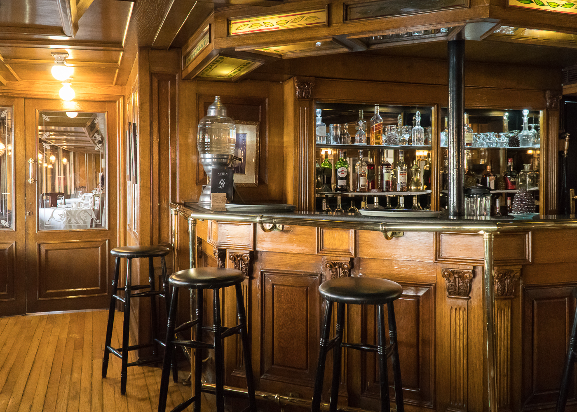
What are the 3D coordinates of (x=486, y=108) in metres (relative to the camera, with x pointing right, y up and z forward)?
(1.84, 0.91, 4.56)

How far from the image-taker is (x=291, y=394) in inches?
110

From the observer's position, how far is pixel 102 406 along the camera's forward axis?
3037mm

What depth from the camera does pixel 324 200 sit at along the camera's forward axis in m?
4.28

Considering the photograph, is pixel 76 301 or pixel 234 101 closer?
pixel 234 101

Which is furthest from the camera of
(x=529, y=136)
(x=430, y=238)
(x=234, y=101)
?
(x=529, y=136)

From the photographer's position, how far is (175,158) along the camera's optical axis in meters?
3.93

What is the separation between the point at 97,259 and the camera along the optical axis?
5457 mm

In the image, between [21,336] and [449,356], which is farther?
[21,336]

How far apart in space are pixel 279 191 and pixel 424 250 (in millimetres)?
1921

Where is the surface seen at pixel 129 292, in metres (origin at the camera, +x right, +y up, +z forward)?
(-1.08, -0.59, 3.34)

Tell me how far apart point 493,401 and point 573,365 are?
0.59m

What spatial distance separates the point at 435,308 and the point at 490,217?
2.03 feet

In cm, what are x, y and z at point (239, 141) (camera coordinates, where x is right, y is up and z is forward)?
(-40, 53, 406)

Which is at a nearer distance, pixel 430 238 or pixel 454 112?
pixel 430 238

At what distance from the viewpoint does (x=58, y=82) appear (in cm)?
520

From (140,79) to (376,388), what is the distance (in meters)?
2.81

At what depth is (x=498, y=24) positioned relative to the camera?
8.44 ft

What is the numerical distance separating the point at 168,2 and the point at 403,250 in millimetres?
1923

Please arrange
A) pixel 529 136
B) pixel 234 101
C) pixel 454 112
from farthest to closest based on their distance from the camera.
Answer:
1. pixel 529 136
2. pixel 234 101
3. pixel 454 112

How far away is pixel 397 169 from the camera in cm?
457

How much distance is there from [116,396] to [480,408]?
2.22 meters

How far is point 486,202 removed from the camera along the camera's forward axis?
2.94m
